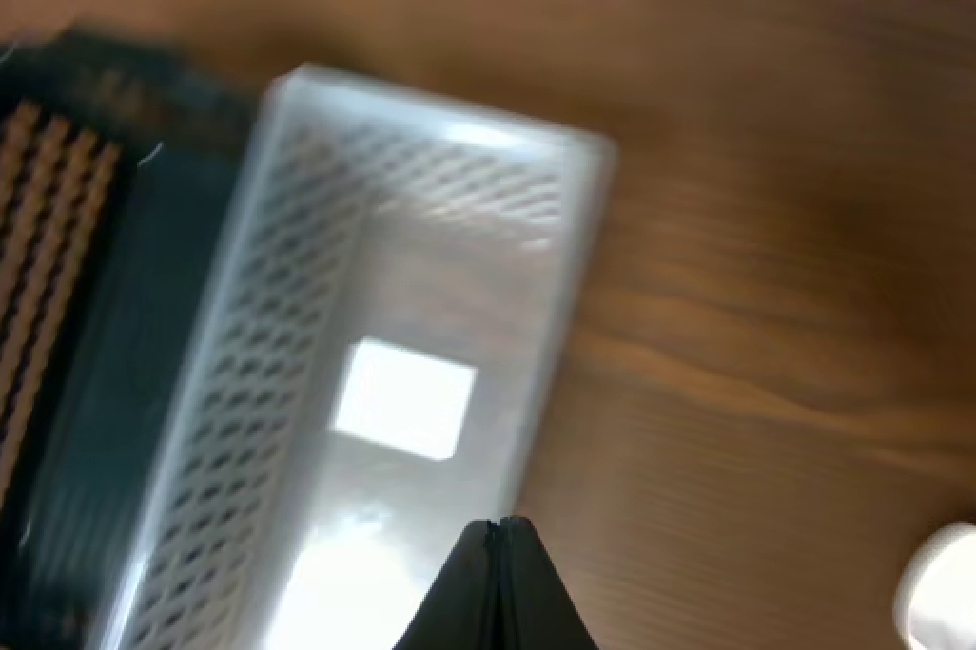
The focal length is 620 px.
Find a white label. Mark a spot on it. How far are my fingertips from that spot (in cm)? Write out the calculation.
Where the fingertips would meet: at (493, 566), depth ≈ 9.5 cm
White label: at (406, 398), depth ≈ 30.1 cm
Ahead = object depth − fingertip depth = 30.1 − 9.5 = 20.6 cm
Right of the fingertips ≈ -4.3 cm
Down from the fingertips ≈ -0.6 cm
Straight-line distance = √(ahead² + right² + down²) = √(20.6² + (-4.3)² + (-0.6)²) = 21.1 cm
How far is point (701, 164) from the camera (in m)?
0.296
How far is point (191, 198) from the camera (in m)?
0.320
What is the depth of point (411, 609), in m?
0.295
